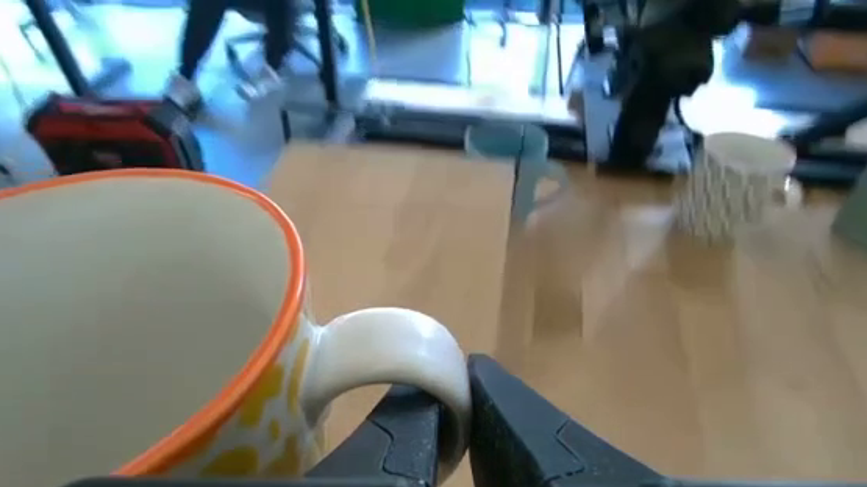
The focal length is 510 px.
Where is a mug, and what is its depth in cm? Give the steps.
Location: (738, 177)
Edges: (738, 133), (738, 227)
Apparent size = 227 − 133 = 94 px
Actual size ≈ 9.6 cm
Depth = focal length × actual size / apparent size = 510 × 9.6 / 94 = 52.1 cm
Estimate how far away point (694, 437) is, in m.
0.409
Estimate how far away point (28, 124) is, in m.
1.829
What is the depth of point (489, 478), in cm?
8.1
